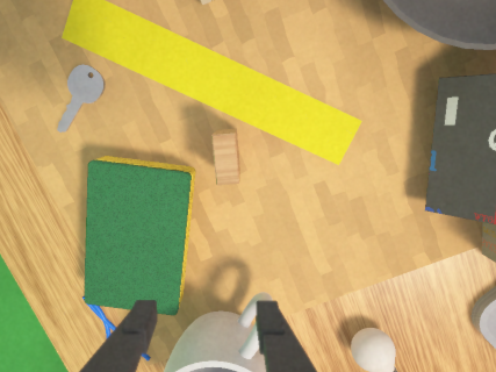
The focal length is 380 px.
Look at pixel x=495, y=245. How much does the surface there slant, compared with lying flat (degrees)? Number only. 90
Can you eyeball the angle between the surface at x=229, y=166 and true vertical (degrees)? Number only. 90
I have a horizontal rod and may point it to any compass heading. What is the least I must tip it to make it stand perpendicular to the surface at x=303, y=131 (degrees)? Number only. 90
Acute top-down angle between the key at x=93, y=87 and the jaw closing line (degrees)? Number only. 55
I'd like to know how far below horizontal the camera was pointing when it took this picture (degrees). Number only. 78
